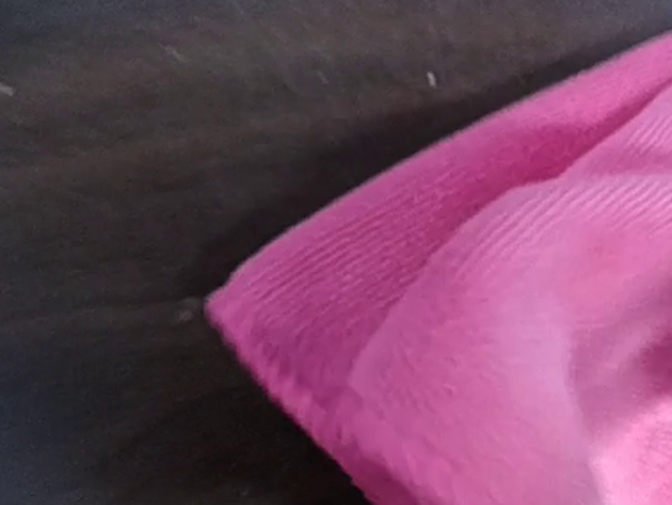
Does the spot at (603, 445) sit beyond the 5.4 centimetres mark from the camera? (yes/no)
yes

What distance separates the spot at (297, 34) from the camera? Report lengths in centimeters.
10.0

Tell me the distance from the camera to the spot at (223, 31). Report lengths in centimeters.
9.7

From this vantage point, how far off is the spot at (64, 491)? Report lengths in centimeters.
9.3

